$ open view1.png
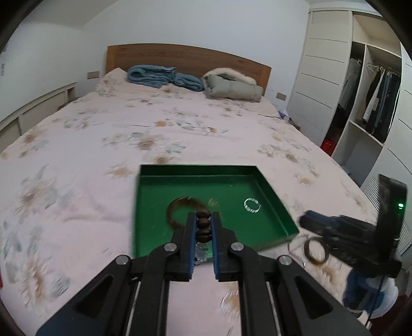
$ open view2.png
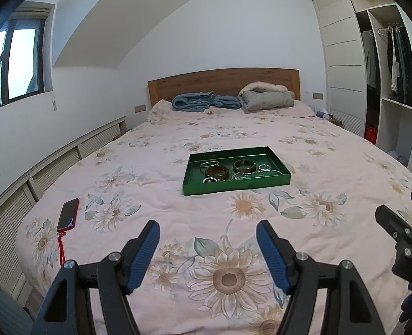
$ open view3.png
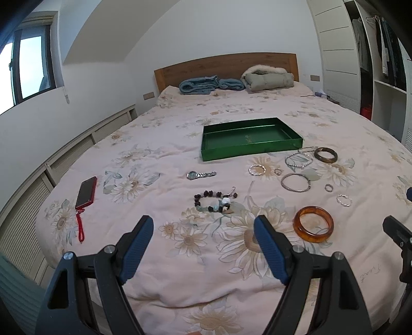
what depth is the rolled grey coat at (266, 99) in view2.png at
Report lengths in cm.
141 cm

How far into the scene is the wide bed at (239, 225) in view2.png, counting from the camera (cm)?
33 cm

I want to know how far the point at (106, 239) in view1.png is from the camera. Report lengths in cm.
21 cm

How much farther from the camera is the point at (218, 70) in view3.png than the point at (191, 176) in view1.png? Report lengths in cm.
125 cm

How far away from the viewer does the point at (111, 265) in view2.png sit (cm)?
6 cm

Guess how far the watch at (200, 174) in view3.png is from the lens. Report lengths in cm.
39 cm

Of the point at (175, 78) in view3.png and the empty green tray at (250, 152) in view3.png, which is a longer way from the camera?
the point at (175, 78) in view3.png

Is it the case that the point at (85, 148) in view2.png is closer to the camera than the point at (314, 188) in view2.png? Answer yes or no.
no

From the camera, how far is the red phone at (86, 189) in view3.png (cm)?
44 cm

